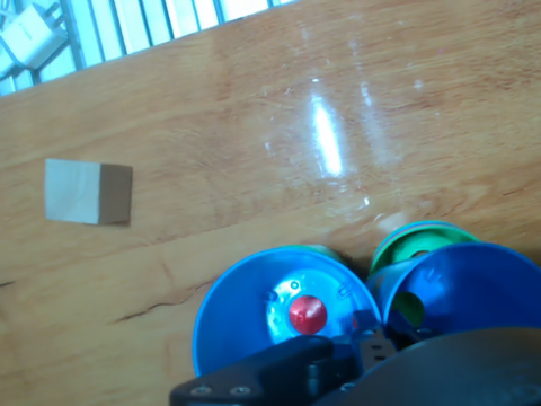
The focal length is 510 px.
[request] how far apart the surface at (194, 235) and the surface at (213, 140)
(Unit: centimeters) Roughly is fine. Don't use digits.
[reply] eight centimetres
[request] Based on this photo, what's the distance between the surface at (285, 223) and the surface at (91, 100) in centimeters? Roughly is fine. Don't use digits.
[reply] twenty-one centimetres
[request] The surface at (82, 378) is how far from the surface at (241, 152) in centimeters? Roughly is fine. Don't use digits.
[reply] twenty-five centimetres
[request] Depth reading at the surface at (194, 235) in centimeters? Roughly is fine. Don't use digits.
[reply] forty-five centimetres
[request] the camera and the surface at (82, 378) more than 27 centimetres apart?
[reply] yes
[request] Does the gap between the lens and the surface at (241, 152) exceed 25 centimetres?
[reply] yes
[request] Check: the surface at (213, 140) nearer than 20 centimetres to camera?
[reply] no
